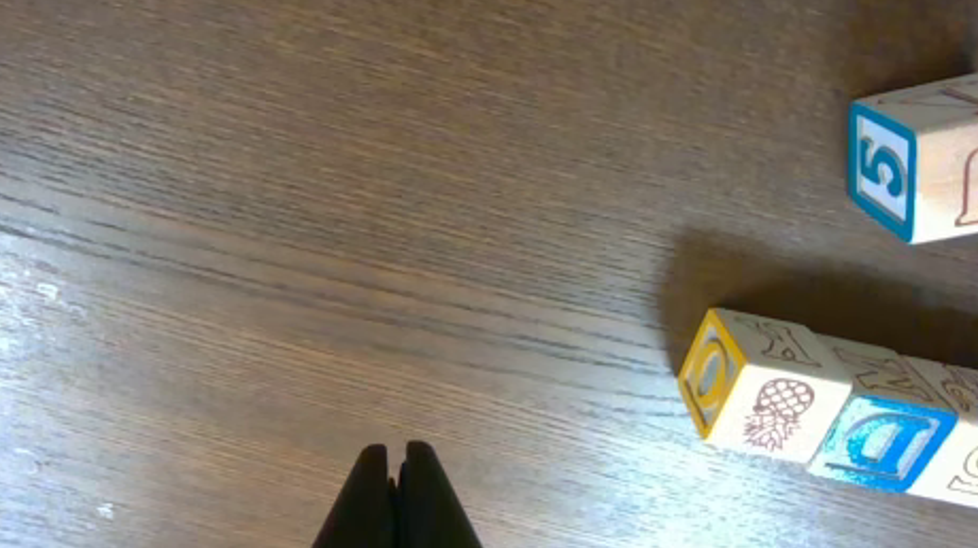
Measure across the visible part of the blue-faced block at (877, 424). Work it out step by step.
True size ≈ 3.9 cm
Endpoints: (865, 484), (893, 353)
Apparent size = √((893 − 865)² + (484 − 353)²) = 134 px
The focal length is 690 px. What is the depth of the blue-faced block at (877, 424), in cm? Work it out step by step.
Depth = focal length × true size ÷ apparent size = 690 × 3.9 ÷ 134 = 20.1 cm
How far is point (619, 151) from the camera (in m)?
0.19
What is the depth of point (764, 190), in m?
0.19
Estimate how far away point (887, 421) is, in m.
0.19
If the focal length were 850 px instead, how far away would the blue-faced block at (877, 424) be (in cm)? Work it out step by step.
Depth = focal length × true size ÷ apparent size = 850 × 3.9 ÷ 134 = 24.7 cm
